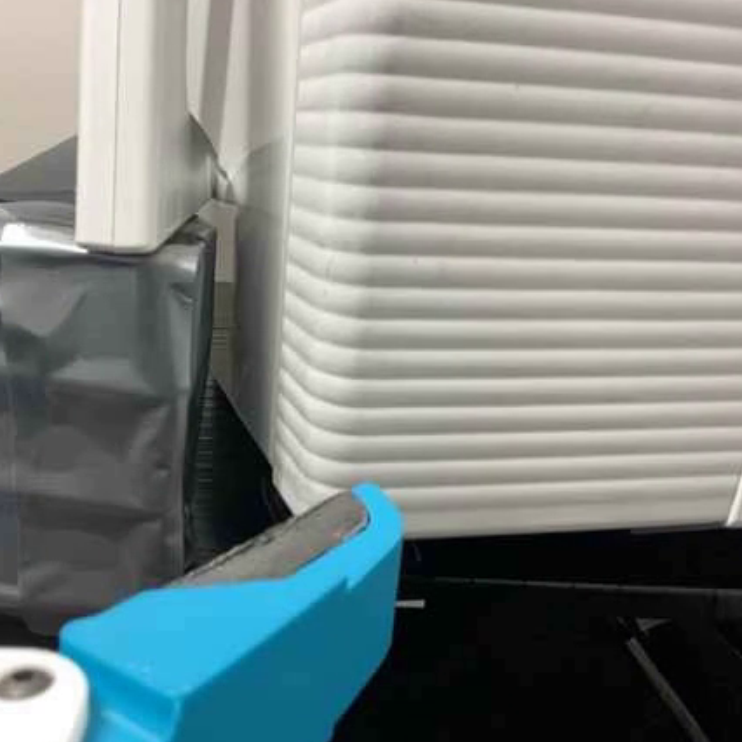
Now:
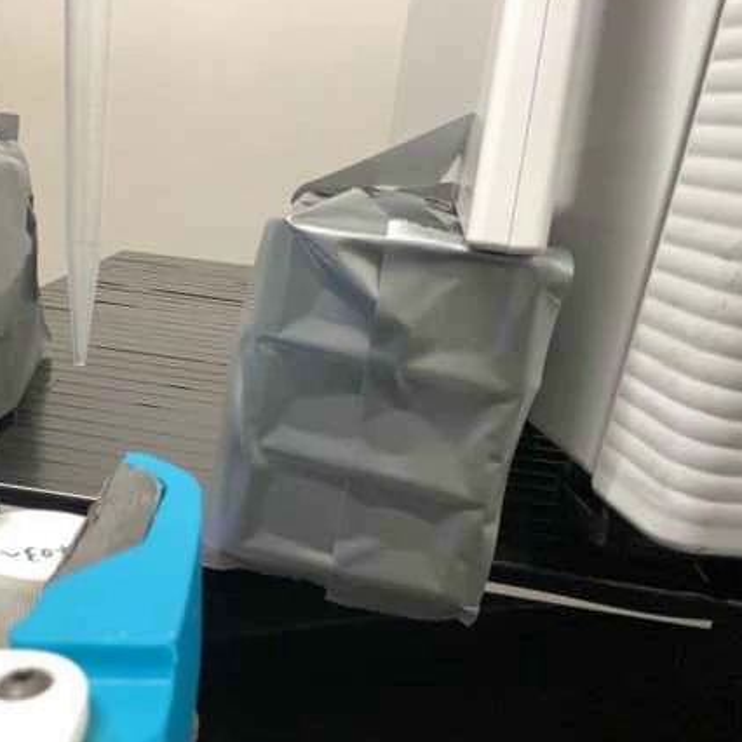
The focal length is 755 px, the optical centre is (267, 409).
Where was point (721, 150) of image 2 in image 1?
[310, 138]
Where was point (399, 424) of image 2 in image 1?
[57, 439]
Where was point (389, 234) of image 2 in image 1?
[2, 239]
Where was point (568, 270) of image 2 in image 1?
[191, 268]
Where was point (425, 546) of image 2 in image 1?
[111, 564]
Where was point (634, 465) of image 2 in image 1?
[291, 459]
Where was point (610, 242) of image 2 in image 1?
[266, 237]
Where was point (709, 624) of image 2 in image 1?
[423, 603]
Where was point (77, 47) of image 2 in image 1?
out of view
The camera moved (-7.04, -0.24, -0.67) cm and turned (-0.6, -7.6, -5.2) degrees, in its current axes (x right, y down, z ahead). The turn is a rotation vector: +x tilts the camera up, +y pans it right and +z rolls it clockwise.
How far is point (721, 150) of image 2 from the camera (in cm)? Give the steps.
Same point in image 1: (310, 138)
Lens distortion: too large to triangulate
Depth: about 18.9 cm
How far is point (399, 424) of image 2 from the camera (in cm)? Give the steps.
Same point in image 1: (57, 439)
Lens distortion: small
Corrected for the turn = (57, 439) rotated by (0.6, 7.6, 5.2) degrees = (160, 416)
Parallax in x = 160 - 399 = -239 px
Pixels from centre = 160 - 267 = -107 px
Depth = (focal length * move right - pixels from centre * move ahead) / parallax = (755 * (-7.04) - (-107) * (-0.67)) / (-239) = (-5315.2 - 71.69) / (-239) = -5386.89 / (-239) = 22.5 cm
